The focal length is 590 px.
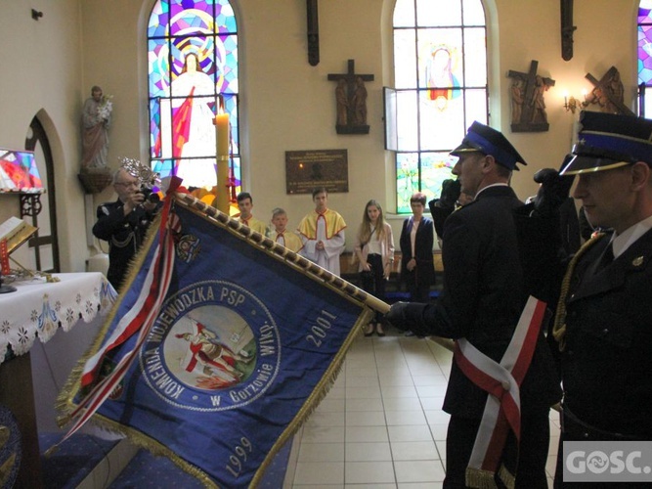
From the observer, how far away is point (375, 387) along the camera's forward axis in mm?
4530

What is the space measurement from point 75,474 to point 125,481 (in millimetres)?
335

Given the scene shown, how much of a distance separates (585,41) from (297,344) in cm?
686

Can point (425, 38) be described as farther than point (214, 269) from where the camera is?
Yes

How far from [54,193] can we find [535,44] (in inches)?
237

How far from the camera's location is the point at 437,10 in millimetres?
7676

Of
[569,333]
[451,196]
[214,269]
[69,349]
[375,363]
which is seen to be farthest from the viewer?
[375,363]

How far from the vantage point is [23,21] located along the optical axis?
236 inches

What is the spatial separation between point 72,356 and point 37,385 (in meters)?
0.22

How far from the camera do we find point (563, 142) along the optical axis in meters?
7.33

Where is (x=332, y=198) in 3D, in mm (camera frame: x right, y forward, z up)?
(84, 7289, 569)

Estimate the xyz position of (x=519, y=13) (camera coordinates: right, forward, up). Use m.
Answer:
(2.39, 7.33, 2.85)

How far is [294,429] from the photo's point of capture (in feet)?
6.09

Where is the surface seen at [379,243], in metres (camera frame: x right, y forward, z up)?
(0.59, 6.53, 0.02)

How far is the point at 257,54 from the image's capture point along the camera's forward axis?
7307mm

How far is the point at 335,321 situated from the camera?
197cm

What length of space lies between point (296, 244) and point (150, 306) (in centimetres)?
436

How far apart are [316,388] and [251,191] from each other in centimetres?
566

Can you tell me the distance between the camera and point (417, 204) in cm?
655

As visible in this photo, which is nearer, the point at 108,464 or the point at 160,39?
the point at 108,464

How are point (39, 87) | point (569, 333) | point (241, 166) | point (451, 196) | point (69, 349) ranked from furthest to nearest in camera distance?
point (241, 166) > point (39, 87) > point (69, 349) > point (451, 196) > point (569, 333)

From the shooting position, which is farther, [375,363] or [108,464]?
[375,363]

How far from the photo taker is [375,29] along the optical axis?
7.28 metres
